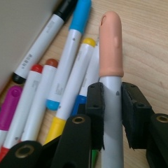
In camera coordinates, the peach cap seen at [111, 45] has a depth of 9.5cm.
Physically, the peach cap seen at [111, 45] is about 4.2cm in length.
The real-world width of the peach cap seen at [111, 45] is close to 1.4cm.
